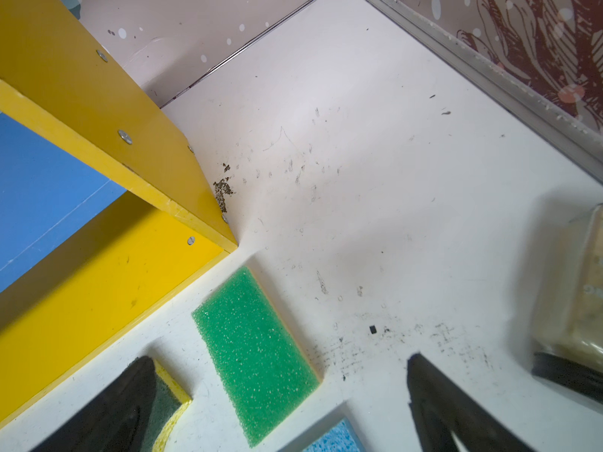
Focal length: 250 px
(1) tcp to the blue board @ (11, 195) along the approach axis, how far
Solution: About 0.116 metres, forward only.
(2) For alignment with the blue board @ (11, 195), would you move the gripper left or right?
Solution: My answer: left.
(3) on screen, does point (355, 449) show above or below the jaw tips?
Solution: In the photo, point (355, 449) is below the jaw tips.
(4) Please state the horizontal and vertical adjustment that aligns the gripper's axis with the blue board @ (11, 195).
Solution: Move the gripper 0.196 metres left and 0.020 metres up.
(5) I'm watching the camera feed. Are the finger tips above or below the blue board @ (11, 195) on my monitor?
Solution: In the camera image, the finger tips are below the blue board @ (11, 195).
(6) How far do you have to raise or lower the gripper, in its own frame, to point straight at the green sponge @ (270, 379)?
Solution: It's 0.107 metres down.
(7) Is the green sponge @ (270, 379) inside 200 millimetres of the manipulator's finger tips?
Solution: yep
